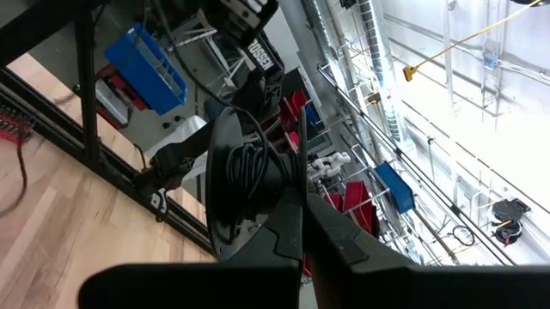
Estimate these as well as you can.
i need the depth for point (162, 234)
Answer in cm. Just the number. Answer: 69.6
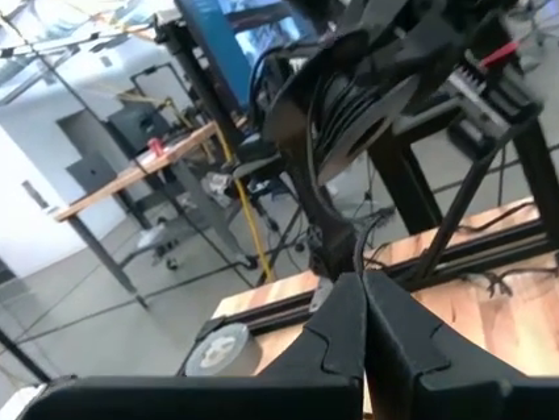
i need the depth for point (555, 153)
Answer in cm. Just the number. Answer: 215.8
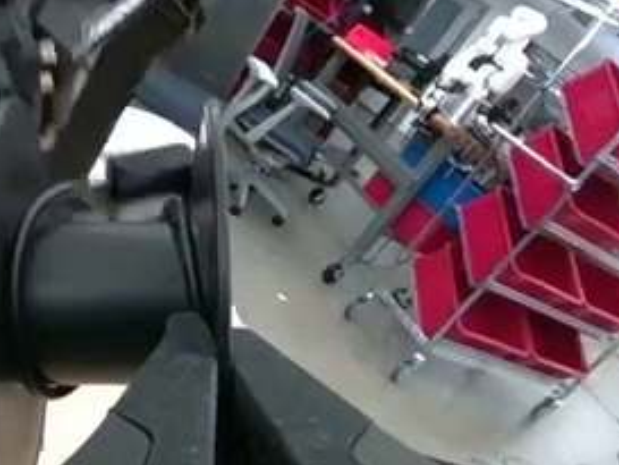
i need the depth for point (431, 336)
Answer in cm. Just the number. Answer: 341.0
